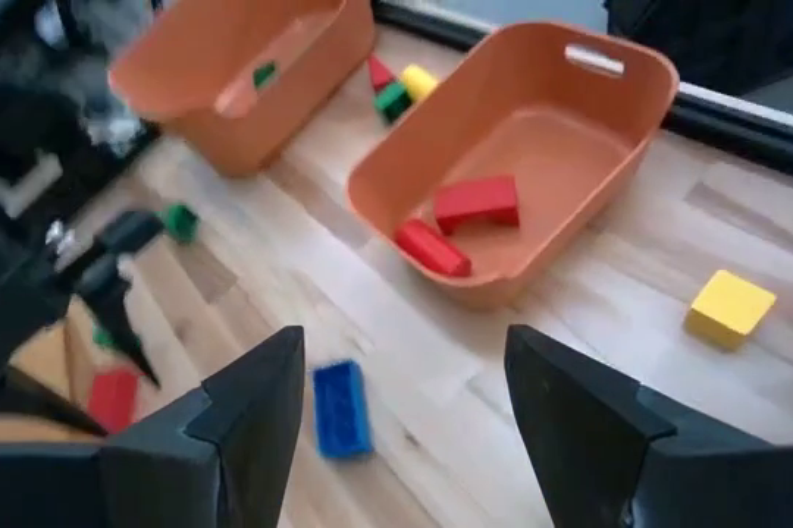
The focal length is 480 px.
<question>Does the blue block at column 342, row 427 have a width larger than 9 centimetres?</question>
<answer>No.</answer>
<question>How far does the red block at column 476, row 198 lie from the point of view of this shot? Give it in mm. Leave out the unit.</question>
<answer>360</answer>
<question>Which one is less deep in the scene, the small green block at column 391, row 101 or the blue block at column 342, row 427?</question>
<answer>blue block</answer>
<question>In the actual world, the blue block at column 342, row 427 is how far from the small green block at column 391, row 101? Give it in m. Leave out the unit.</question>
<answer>0.297</answer>
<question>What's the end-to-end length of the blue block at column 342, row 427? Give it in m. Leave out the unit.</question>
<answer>0.067</answer>
